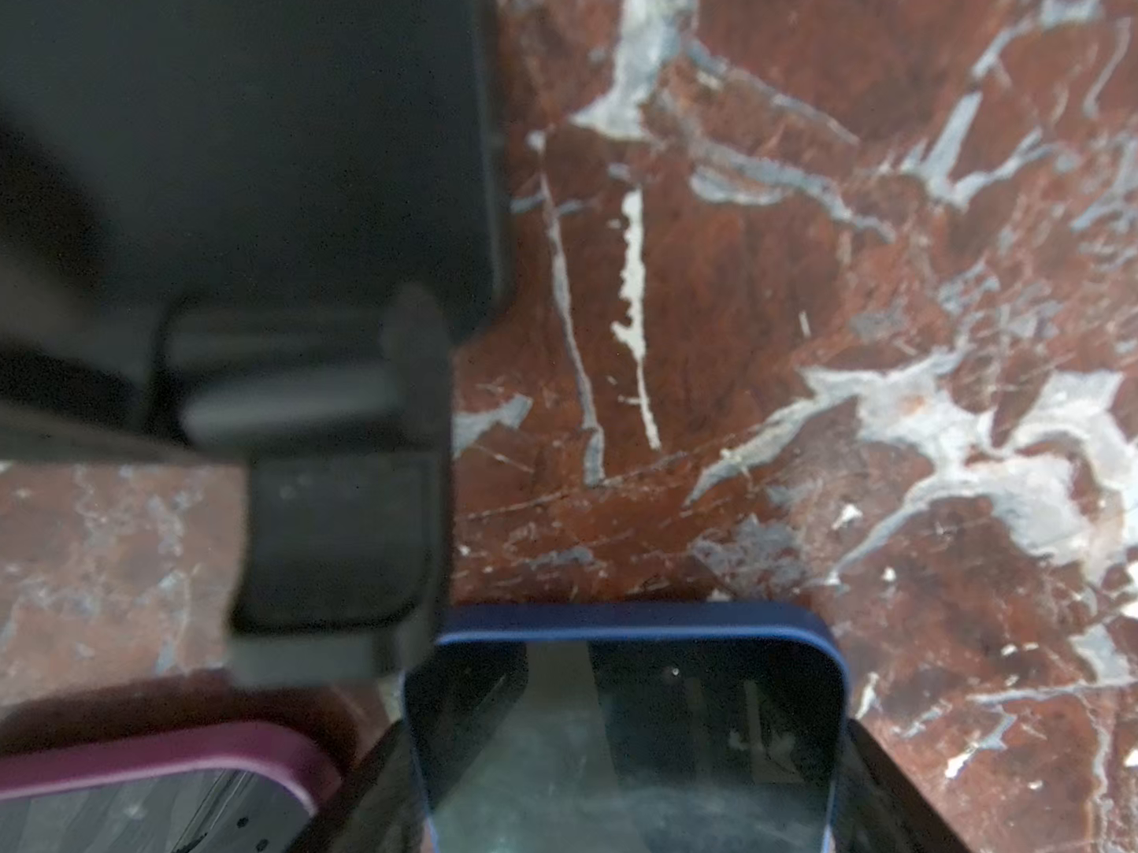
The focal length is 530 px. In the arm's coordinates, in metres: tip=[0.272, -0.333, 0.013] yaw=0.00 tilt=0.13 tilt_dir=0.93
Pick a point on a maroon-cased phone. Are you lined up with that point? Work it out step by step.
Maroon-cased phone: pixel (110, 804)
Going straight down, the gripper lands at: (634, 748)
Offset right in the picture ≈ -0.087 m
Offset up in the picture ≈ 0.001 m
Picture right, in the arm's axes = (cos(yaw), sin(yaw)) = (cos(0.00), sin(0.00)) = (1.000, 0.000)
Picture up, in the arm's axes = (-sin(yaw), cos(yaw)) = (0.000, 1.000)
Move = offset right × picture right + offset up × picture up = -0.087 × (1.000, 0.000) + 0.001 × (0.000, 1.000) = (-0.087, 0.001) m
Goal = tip + move = (0.272, -0.333) + (-0.087, 0.001) = (0.185, -0.332) m
Distance to move = √((-0.087)² + 0.001²) = 0.087 m
Lined up (within 0.02 m)? 0.087 ≥ 0.02, so no
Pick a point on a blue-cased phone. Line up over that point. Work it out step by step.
Blue-cased phone: pixel (634, 698)
Going straight down, the gripper lands at: (634, 748)
Offset right in the picture ≈ -0.001 m
Offset up in the picture ≈ 0.018 m
Picture right, in the arm's axes = (cos(yaw), sin(yaw)) = (cos(0.00), sin(0.00)) = (1.000, 0.000)
Picture up, in the arm's axes = (-sin(yaw), cos(yaw)) = (0.000, 1.000)
Move = offset right × picture right + offset up × picture up = -0.001 × (1.000, 0.000) + 0.018 × (0.000, 1.000) = (-0.001, 0.018) m
Goal = tip + move = (0.272, -0.333) + (-0.001, 0.018) = (0.271, -0.315) m
Distance to move = √((-0.001)² + 0.018²) = 0.018 m
Lined up to begin with (within 0.02 m)? 0.018 < 0.02, so yes
